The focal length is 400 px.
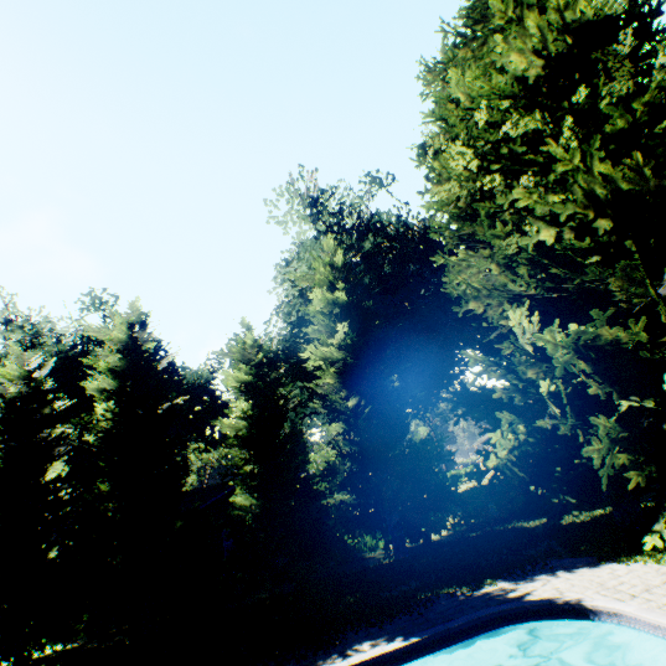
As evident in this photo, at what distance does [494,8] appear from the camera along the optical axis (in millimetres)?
13755

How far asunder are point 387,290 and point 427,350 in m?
6.57

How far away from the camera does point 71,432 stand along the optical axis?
705 inches

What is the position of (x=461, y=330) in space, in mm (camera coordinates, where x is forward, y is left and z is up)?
(35005, -11641, 162)

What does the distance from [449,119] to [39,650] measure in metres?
28.4

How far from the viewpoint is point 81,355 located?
106 feet

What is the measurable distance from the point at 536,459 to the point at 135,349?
57.2 feet

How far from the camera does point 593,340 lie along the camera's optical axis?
1113cm

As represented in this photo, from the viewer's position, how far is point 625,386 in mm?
11465

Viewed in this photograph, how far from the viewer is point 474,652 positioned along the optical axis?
356 inches

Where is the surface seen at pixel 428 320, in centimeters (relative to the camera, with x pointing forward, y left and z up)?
(3395, -833, 101)

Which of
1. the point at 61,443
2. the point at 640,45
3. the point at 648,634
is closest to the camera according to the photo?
the point at 648,634

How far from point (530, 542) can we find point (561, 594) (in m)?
5.88

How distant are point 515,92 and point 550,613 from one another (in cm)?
1677

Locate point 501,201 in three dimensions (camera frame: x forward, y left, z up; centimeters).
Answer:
(1452, -624, 481)

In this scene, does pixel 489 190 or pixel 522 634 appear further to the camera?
pixel 489 190

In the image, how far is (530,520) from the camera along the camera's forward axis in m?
18.5

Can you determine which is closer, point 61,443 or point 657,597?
point 657,597

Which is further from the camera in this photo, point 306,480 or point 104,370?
point 306,480

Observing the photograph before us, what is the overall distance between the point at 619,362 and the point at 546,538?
7.80m

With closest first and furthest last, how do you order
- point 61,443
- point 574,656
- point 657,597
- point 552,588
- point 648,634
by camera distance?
point 648,634
point 657,597
point 574,656
point 552,588
point 61,443

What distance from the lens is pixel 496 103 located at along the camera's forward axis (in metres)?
15.4

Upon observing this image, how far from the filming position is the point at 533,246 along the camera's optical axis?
53.3 feet
